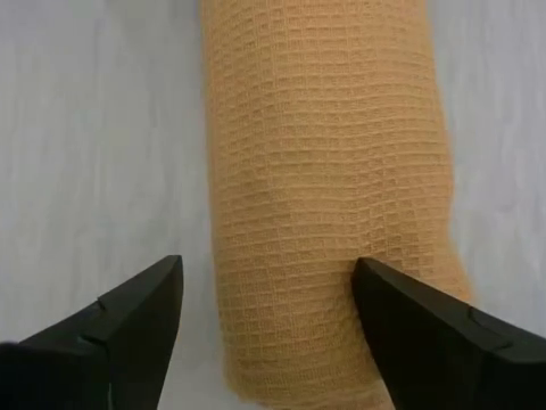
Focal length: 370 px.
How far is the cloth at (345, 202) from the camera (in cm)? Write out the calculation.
Actual size ≈ 7.9 cm
Edge pixels: (211, 209), (451, 197)
Size in the image = √((451 − 211)² + (209 − 197)²) = 240 px
Distance from the camera = focal length × actual size ÷ size in the image = 370 × 7.9 ÷ 240 = 12.2 cm
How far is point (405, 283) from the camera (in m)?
0.087
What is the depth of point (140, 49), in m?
0.159
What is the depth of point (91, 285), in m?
0.144
